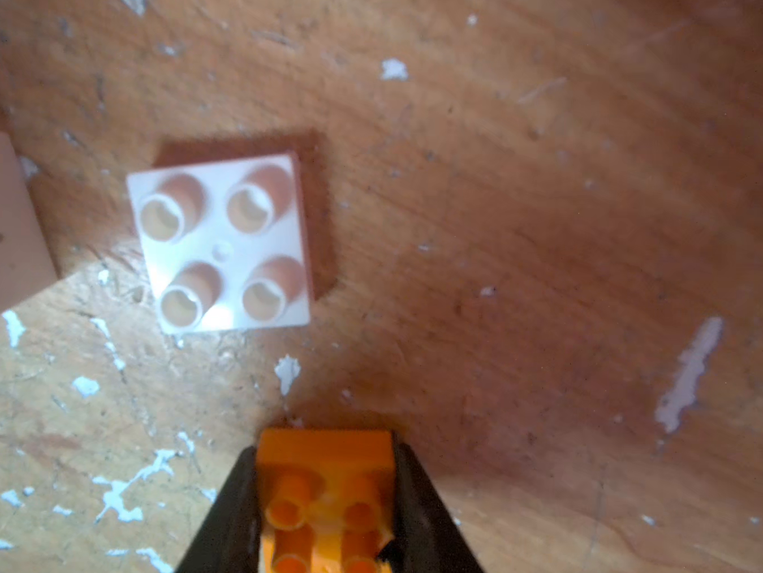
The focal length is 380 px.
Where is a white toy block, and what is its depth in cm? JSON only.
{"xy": [219, 217], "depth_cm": 7.3}
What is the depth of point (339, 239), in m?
0.08
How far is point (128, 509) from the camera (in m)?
0.11
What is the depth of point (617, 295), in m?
0.08
